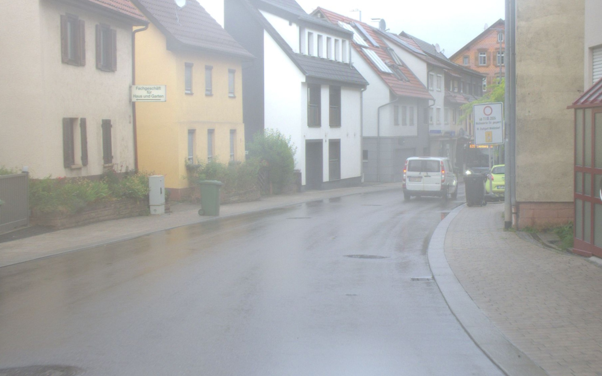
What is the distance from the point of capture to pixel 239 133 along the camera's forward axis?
152 feet

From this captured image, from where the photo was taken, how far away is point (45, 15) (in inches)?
1105

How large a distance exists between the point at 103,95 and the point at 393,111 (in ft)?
145

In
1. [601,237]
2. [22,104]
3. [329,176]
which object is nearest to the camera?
[601,237]

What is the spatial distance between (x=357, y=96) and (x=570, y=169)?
38638 mm

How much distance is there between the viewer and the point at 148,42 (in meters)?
41.3

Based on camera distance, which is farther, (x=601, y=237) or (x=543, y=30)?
(x=543, y=30)

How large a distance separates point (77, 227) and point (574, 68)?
1201 cm

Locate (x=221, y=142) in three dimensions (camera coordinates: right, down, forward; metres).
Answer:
(-3.10, -1.75, 44.69)

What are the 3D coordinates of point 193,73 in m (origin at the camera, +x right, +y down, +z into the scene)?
(-3.89, -4.14, 41.76)

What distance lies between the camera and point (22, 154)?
28.3 m

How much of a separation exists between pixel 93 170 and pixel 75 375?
906 inches

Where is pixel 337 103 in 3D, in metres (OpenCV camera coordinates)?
(1.88, -4.37, 60.22)

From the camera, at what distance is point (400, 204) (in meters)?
45.8

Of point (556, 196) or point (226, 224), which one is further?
point (226, 224)

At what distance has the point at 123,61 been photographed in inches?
1320

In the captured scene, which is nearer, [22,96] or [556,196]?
[556,196]

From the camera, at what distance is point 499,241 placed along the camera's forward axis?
2328 cm

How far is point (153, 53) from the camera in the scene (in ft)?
136

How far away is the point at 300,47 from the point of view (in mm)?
57040

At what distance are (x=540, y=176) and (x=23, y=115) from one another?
40.9 feet

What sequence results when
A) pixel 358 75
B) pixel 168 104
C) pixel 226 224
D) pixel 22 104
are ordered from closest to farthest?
pixel 22 104
pixel 226 224
pixel 168 104
pixel 358 75

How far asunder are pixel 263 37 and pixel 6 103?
1157 inches
